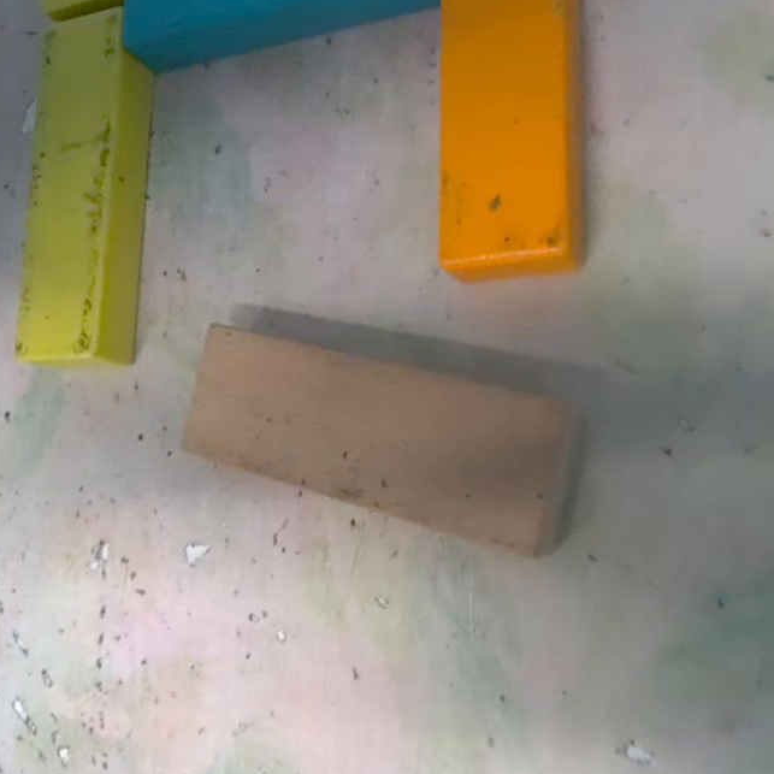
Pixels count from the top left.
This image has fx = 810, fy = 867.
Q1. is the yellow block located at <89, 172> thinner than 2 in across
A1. Yes.

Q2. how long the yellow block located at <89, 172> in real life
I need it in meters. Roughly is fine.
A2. 0.09 m.

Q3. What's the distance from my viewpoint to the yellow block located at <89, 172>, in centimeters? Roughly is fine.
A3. 22 cm.

